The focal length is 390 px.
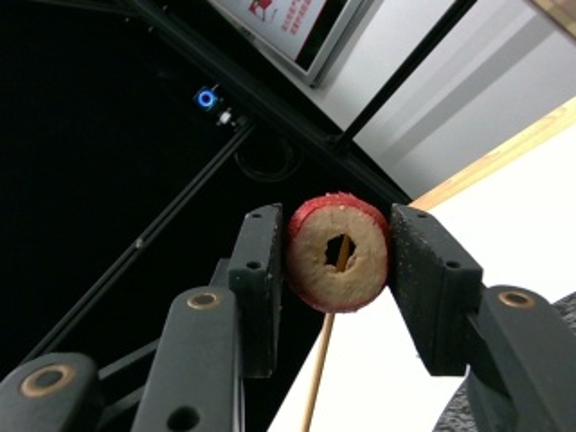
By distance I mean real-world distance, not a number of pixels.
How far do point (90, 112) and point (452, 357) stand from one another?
56.74 inches

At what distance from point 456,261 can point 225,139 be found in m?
1.460

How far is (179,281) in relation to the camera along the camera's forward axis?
123.9cm

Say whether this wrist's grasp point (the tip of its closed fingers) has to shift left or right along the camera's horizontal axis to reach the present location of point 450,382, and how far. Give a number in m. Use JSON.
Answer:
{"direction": "right", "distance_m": 0.091}

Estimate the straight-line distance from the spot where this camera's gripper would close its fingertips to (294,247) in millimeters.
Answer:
14

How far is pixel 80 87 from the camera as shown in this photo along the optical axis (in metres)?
1.312

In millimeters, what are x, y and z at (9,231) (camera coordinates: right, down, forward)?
(-762, 42, 1101)

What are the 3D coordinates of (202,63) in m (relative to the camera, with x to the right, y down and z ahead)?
(-0.309, -0.553, 1.432)

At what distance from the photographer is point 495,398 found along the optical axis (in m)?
0.063

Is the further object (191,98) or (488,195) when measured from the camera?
(191,98)

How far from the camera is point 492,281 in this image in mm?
274

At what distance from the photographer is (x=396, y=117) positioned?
150.3 cm

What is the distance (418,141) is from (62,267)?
1289 millimetres

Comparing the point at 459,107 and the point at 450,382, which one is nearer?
the point at 450,382

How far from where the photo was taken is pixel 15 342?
1.024 meters

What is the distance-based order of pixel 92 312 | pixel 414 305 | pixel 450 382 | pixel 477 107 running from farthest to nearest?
pixel 477 107 > pixel 92 312 > pixel 450 382 > pixel 414 305

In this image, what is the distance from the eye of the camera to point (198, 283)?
1.263 meters

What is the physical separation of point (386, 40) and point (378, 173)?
0.485 meters

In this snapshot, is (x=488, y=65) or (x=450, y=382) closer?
(x=450, y=382)

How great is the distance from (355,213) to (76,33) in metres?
1.602

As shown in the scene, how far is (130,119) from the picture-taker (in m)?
1.344

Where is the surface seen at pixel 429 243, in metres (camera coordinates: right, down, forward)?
(0.030, 0.006, 0.081)

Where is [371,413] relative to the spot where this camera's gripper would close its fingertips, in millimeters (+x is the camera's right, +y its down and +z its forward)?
(52, 148, 191)

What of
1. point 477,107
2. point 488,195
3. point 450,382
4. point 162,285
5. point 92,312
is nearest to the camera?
point 450,382

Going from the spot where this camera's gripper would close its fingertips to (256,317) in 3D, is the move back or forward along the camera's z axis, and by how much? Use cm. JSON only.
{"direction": "back", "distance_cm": 3.6}

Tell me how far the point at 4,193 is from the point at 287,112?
91.3 centimetres

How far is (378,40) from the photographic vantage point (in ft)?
4.600
